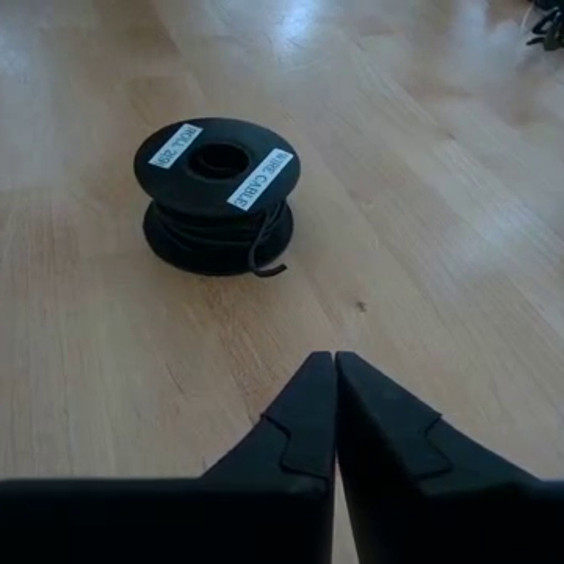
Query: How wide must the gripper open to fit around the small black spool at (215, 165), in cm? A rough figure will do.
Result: 5
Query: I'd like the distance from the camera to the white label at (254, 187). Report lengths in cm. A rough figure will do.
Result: 20
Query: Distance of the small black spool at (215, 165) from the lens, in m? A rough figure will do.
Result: 0.21
